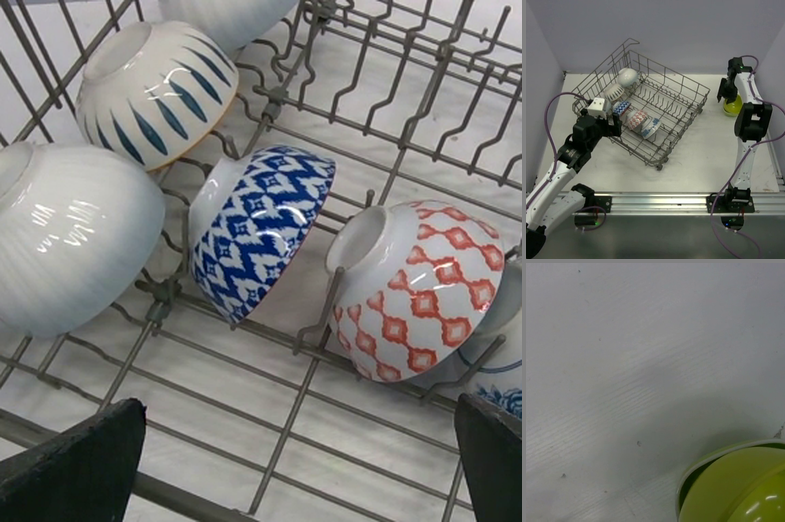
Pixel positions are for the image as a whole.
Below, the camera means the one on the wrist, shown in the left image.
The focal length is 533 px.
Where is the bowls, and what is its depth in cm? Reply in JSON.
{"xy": [261, 229], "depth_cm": 27.4}
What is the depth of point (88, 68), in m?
0.333
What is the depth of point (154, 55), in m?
0.313
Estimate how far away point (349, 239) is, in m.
0.305
